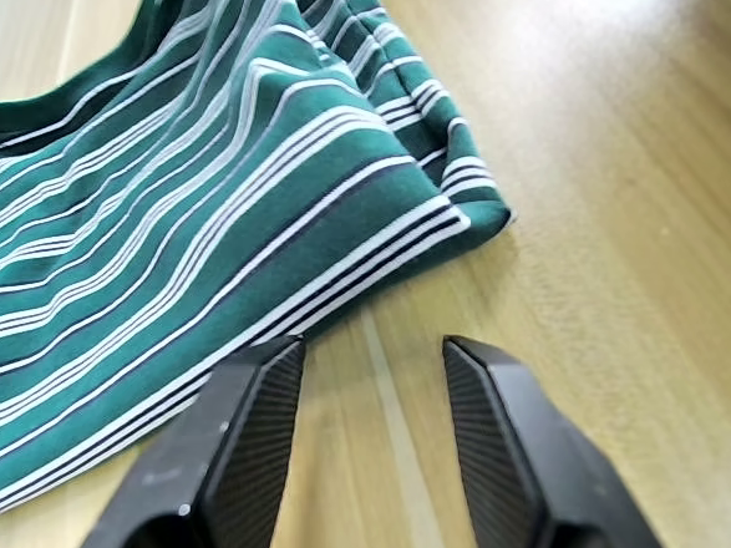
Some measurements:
Prompt: Distance of the point at (x=639, y=142) from the lens?
Response: I'd say 107 millimetres.

Prompt: For this photo, is the point at (x=135, y=125) or the point at (x=486, y=4) closer to the camera?
Response: The point at (x=486, y=4), I think.

Prompt: Is the distance from the camera to the point at (x=217, y=437) greater than the distance to the point at (x=415, y=486)? Yes or no?
Response: No

Prompt: What is the direct line distance between the point at (x=415, y=486) and the point at (x=135, y=125)?
Response: Around 216 millimetres.

Prompt: What distance separates the point at (x=446, y=278) from the camera?
Response: Maybe 113 millimetres.

Prompt: Give the depth of the point at (x=630, y=110) relative to the camera.
Response: 112 millimetres, roughly.

